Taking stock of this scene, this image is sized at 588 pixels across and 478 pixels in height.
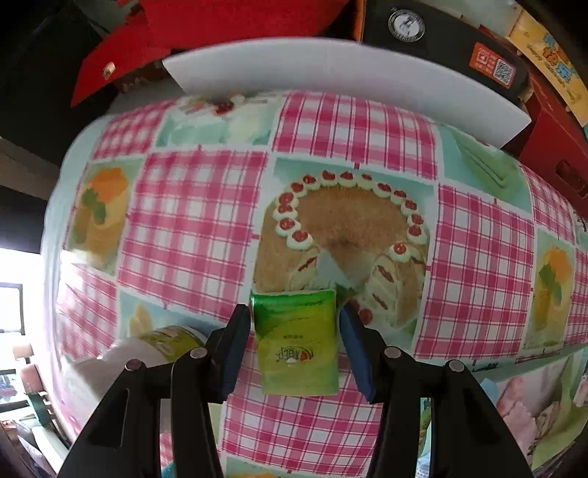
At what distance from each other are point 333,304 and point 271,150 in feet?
0.371

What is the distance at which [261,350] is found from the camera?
120 millimetres

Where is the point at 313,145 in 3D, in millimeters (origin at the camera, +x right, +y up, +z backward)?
(14, 77, -148)

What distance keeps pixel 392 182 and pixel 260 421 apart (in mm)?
199

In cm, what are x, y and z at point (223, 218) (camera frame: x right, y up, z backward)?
(-4.8, 2.4, -15.2)

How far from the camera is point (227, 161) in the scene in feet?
0.507

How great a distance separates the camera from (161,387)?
0.061m

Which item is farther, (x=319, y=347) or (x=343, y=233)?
(x=343, y=233)

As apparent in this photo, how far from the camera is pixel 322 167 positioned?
0.145 meters

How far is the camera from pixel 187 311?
0.495 feet

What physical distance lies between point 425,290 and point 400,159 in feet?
0.305

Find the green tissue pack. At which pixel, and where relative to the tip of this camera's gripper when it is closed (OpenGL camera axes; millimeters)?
[297, 343], offset (2, -15, 14)

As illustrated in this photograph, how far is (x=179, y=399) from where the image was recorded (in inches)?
1.96

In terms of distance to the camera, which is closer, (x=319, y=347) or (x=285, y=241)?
(x=319, y=347)

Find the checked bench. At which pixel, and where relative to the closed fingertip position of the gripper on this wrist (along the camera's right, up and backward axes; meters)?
(477, 265), offset (0.137, 0.026, 0.005)

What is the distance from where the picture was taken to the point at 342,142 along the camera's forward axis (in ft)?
0.476

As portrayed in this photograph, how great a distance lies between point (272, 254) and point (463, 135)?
19.4cm

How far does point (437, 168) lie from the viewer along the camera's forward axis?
135mm

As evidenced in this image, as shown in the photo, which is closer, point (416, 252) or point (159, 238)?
point (416, 252)
